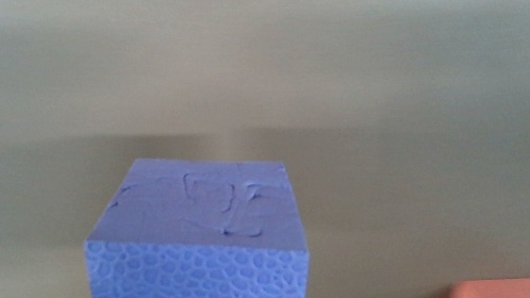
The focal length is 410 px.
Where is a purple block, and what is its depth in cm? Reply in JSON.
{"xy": [198, 254], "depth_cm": 10.7}
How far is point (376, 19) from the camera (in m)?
0.216
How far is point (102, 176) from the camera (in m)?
0.242
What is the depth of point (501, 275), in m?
0.280
